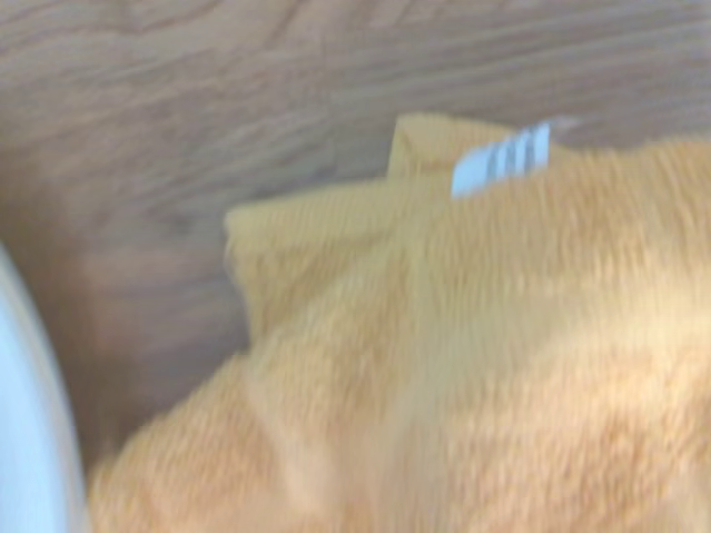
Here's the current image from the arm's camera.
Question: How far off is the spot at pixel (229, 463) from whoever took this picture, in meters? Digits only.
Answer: 0.159

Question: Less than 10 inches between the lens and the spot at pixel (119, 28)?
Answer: Yes

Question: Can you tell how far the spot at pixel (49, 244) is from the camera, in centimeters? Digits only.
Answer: 19.0

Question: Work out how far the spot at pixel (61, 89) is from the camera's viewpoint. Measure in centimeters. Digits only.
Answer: 18.9

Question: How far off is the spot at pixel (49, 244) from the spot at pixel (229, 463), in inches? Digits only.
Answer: 3.3

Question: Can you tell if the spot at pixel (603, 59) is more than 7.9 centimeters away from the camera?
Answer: Yes

